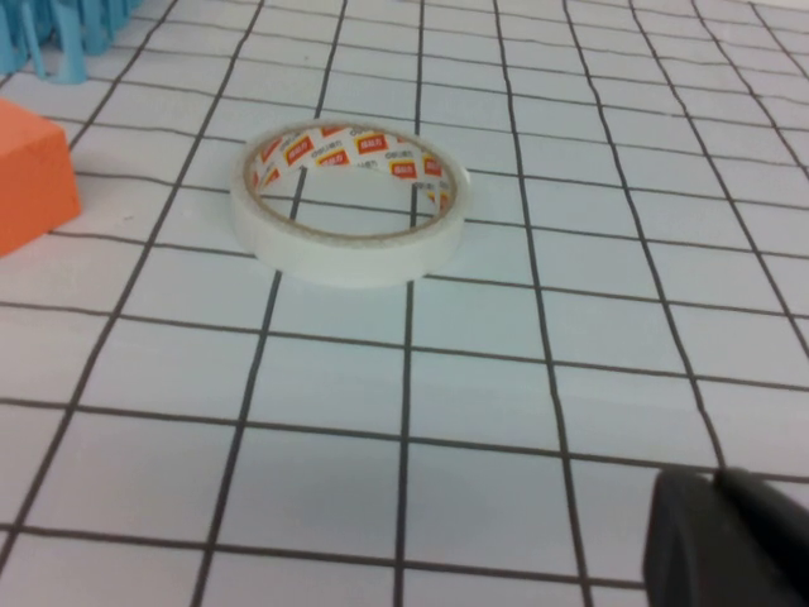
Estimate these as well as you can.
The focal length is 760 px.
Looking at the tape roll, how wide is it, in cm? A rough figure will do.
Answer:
9 centimeters
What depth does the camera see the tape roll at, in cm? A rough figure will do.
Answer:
32 centimeters
